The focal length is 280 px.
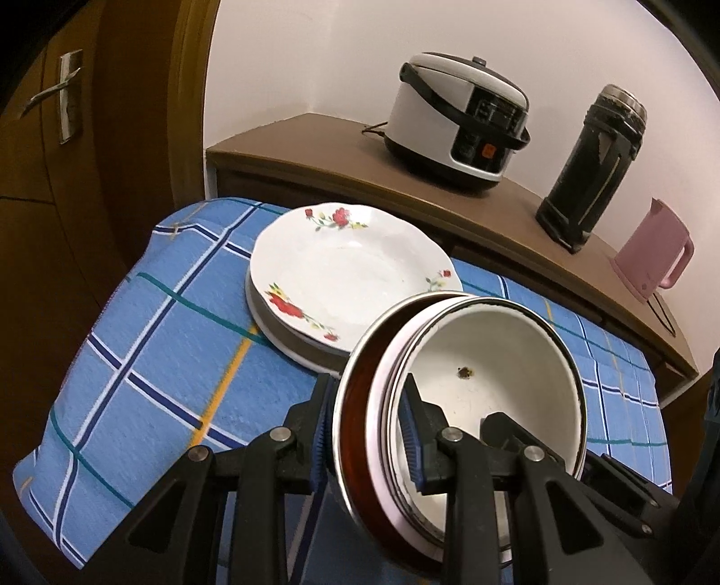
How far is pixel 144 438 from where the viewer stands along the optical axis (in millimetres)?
120

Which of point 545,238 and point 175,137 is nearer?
point 175,137

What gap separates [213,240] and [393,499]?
0.266m

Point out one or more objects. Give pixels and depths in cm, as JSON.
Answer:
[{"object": "flowered plate", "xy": [351, 274], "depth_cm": 25.0}]

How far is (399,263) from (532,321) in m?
0.163

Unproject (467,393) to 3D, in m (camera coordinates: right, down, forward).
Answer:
(0.057, 0.046, 0.138)

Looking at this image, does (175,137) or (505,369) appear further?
(175,137)

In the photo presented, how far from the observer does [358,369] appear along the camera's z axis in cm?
9.0

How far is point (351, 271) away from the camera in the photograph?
0.252m

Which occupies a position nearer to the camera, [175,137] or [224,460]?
[224,460]

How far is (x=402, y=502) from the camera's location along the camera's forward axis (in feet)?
0.219

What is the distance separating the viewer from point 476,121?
0.273m

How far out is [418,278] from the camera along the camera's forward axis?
0.251m

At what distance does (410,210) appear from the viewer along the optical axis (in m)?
0.322

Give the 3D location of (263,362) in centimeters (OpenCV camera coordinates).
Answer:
(-6.9, 3.7, 18.3)

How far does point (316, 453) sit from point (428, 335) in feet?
0.180

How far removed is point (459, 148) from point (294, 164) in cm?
22.0

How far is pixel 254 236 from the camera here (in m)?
0.259
